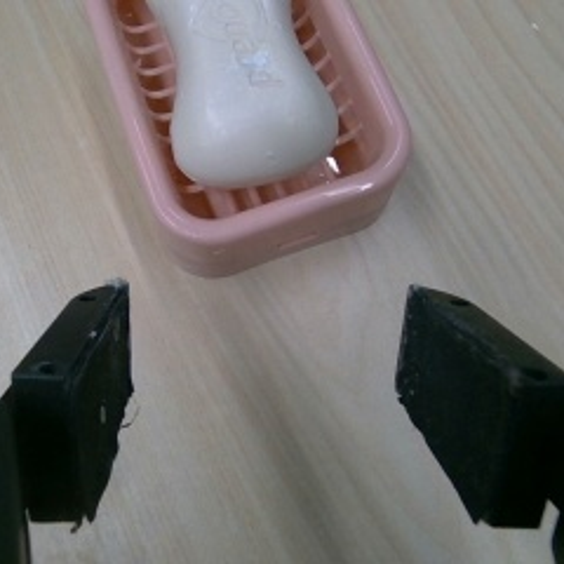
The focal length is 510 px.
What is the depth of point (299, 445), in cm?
16.8
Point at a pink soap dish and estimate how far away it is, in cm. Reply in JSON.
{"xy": [229, 229], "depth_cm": 15.1}
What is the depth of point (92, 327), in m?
0.081
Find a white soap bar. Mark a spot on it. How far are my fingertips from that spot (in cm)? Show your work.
Where the fingertips would meet: pixel (255, 311), depth ≈ 11.2 cm
White soap bar: pixel (254, 111), depth ≈ 14.6 cm
Forward = object depth - fingertip depth = 14.6 - 11.2 = 3.4 cm
Right of the fingertips ≈ 0.2 cm
Down from the fingertips ≈ -5.5 cm
Straight-line distance = √(forward² + right² + down²) = √(3.4² + 0.2² + (-5.5)²) = 6.5 cm
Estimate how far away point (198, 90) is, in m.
0.149
